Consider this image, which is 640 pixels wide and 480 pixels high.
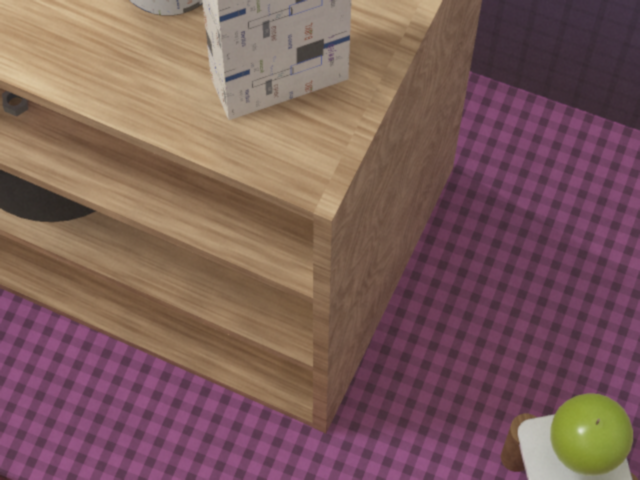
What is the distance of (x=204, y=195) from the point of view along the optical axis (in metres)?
1.389

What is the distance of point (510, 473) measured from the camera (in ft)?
5.406

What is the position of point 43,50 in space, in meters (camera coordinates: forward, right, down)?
(1.255, -0.196, -0.134)

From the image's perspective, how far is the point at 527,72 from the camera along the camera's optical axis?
88.61 inches

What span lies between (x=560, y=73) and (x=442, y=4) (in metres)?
0.966

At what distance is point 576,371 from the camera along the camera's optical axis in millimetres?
1687

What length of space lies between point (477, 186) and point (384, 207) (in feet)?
1.177

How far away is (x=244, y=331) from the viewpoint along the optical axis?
1.516m

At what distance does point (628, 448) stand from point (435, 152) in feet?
1.021

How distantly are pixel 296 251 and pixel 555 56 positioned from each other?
0.907 metres

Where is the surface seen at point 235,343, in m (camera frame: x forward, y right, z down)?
(1.682, -0.080, 0.098)

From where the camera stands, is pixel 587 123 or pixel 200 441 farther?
pixel 587 123

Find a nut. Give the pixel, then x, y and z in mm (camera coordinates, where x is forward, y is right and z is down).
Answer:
(16,108), at (1406, -241, -104)

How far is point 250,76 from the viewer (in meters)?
1.188

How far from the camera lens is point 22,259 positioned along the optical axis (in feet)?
5.626

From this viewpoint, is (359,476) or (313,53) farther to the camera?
(359,476)

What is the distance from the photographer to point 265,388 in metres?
1.665

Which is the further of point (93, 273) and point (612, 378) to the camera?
point (612, 378)
